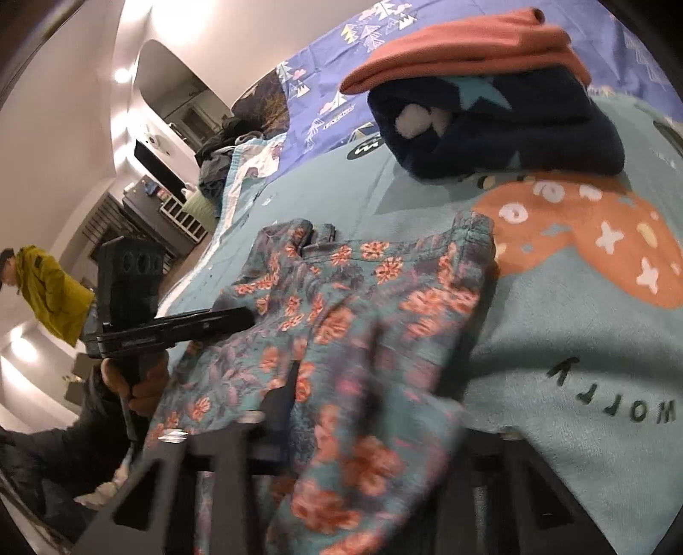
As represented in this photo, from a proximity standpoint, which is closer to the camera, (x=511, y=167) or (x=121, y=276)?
(x=511, y=167)

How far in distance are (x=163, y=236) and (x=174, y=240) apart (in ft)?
0.71

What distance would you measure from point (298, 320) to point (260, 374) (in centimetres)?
3.8

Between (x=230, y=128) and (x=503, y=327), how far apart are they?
153.7cm

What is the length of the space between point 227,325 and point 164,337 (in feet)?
0.17

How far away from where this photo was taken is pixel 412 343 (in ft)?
0.30

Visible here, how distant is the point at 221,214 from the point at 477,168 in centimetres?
122.4

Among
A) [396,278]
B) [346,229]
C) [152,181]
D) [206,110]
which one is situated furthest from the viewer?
[152,181]

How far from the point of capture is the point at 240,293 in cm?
21.8

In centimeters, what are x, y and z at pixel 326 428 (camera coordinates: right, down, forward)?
(-0.5, 4.0, 7.5)

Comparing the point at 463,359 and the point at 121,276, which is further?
the point at 121,276

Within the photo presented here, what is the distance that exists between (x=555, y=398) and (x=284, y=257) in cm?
18.3

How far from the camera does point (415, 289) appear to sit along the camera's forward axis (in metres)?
0.11

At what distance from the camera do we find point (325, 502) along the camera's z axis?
59mm

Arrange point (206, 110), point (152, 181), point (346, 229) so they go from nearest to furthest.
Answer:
point (346, 229)
point (206, 110)
point (152, 181)

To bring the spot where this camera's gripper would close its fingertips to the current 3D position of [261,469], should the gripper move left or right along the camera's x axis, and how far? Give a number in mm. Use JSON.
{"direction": "left", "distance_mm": 25}

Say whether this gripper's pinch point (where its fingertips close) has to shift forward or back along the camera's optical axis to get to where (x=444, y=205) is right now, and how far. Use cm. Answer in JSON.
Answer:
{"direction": "forward", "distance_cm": 2.4}

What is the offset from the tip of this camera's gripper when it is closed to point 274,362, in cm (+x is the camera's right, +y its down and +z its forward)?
(-3.9, -0.2, 0.8)

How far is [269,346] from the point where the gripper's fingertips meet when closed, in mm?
49

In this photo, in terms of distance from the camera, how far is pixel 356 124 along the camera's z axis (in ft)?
1.94

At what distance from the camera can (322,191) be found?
293 mm

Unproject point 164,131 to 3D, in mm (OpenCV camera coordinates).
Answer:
(-2005, -1885, 1995)

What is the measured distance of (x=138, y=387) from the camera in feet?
0.59

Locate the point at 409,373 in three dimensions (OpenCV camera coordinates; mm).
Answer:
(23, 25, 86)

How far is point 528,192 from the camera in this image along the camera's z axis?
0.12m

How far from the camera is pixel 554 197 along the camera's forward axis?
104 millimetres

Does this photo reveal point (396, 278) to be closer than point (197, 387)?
Yes
